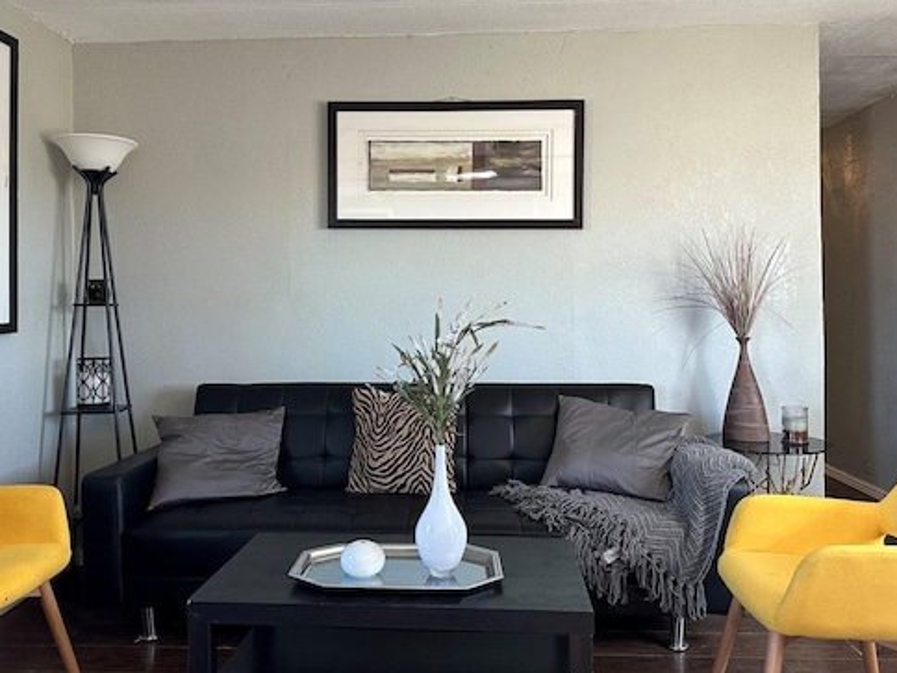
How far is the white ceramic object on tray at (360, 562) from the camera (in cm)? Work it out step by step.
Opposite edges: (339, 559), (386, 559)
True size ≈ 11.7 cm
Apparent size = 386 − 339 = 47 px
Focal length ≈ 890 px
Depth = focal length × true size ÷ apparent size = 890 × 11.7 ÷ 47 = 221.6 cm
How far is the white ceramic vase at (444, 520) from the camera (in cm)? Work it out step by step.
Opposite edges: (441, 444), (440, 579)
True size ≈ 34.1 cm
Apparent size = √((441 − 440)² + (579 − 444)²) = 135 px
Depth = focal length × true size ÷ apparent size = 890 × 34.1 ÷ 135 = 224.8 cm
